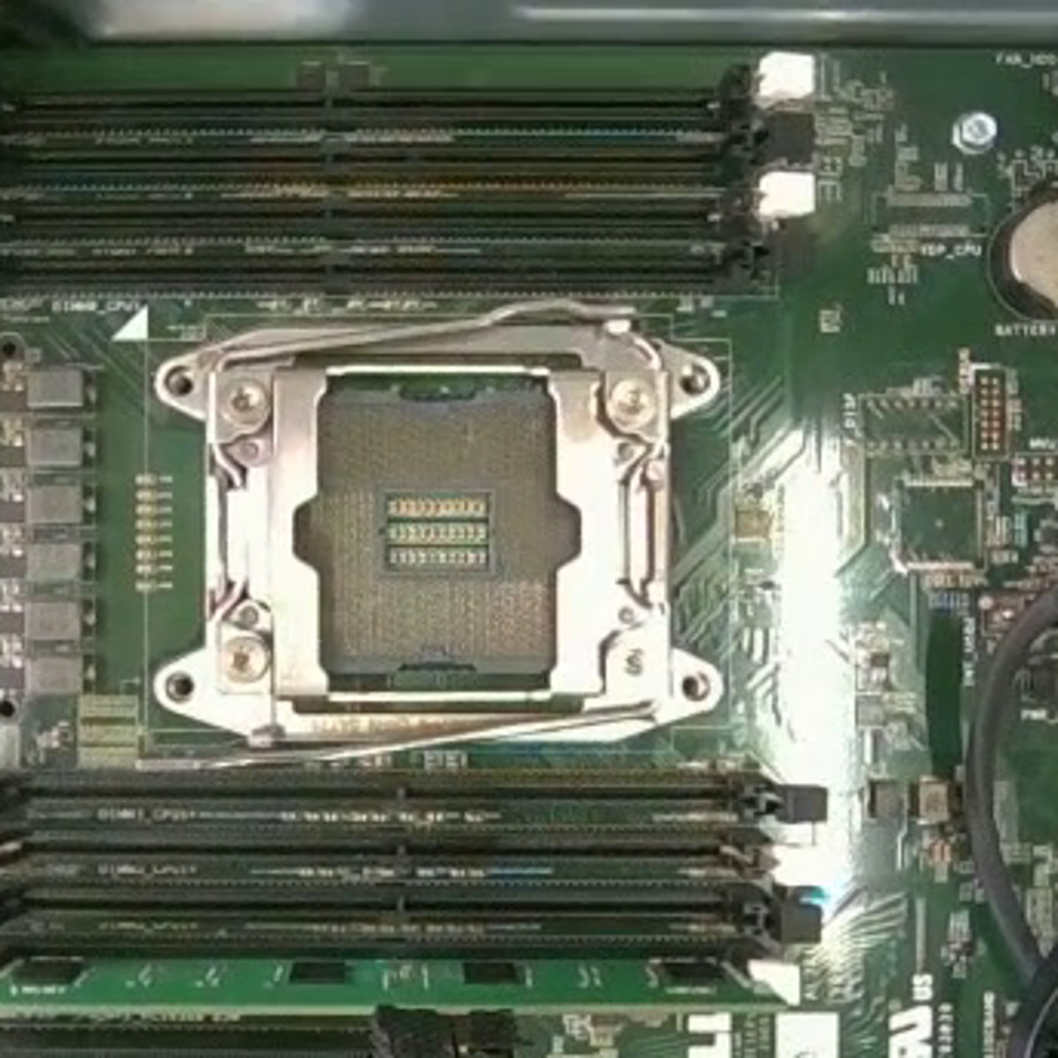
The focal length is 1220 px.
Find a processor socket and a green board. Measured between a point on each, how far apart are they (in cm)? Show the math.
Processor socket: pixel (438, 496), depth: about 22.0 cm
Green board: pixel (918, 453), depth: about 22.2 cm
Gap in the image plane: about 8.9 cm
Depth gap = 22.2 - 22.0 = 0.2 cm
Distance = sqrt(gap in the image plane^2 + depth gap^2) = sqrt(8.9^2 + 0.2^2) = 8.9 cm
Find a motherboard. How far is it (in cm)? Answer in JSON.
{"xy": [327, 536], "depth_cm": 21.9}
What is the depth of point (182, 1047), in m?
0.22
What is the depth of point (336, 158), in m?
0.22
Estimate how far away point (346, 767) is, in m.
0.22
